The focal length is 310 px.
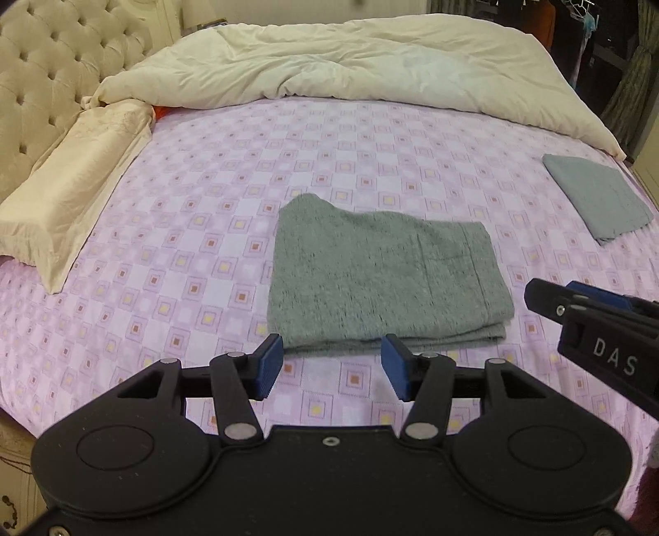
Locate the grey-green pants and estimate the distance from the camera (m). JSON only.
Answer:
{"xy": [383, 272], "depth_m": 0.360}

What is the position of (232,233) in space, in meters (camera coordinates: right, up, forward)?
(-0.143, 0.060, 0.430)

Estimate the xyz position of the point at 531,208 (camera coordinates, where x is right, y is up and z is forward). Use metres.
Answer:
(0.340, 0.113, 0.442)

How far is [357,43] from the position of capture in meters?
0.804

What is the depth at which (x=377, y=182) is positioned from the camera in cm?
48.5

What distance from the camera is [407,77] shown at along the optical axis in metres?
0.679

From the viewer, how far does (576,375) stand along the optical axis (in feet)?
0.902

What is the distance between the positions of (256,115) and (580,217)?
72.7 cm

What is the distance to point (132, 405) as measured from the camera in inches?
2.48

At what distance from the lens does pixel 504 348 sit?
31.0 centimetres

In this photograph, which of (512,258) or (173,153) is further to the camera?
(173,153)

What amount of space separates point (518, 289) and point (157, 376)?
40.5 cm

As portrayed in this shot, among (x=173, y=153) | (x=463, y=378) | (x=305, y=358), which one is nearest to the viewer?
(x=463, y=378)

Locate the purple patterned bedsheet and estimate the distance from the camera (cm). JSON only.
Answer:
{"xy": [198, 231], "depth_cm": 43.7}

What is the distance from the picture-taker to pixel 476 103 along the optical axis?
0.658 meters

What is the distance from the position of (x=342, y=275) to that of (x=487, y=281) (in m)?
0.178

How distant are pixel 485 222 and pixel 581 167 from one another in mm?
382

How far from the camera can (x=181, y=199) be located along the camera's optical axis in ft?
1.594

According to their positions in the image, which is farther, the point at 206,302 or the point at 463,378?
the point at 206,302
